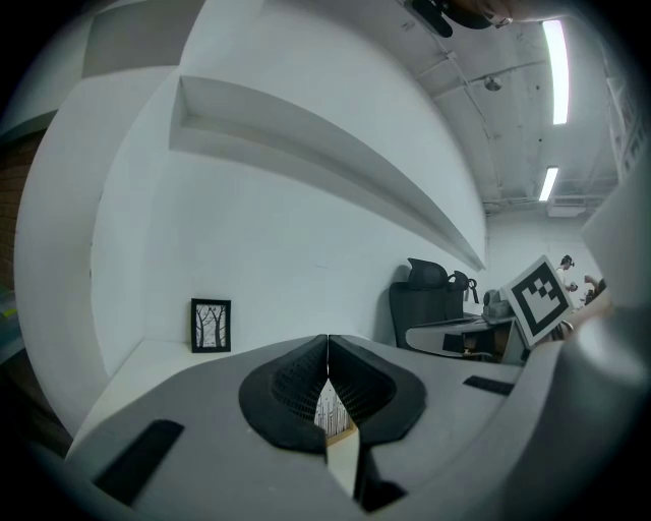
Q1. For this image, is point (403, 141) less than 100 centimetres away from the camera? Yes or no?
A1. Yes

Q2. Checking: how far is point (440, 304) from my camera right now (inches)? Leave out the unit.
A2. 34.5

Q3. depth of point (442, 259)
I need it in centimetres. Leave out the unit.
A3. 125.7

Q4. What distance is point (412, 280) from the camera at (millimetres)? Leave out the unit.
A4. 733

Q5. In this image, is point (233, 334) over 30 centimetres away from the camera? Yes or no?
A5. Yes

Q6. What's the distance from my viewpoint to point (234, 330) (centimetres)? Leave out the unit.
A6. 40.7

